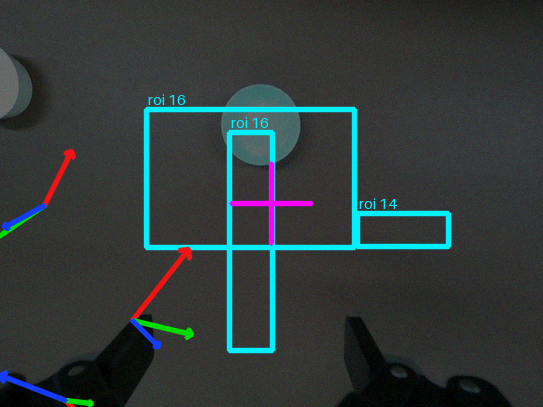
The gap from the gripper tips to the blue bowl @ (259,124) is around 16.2 in.
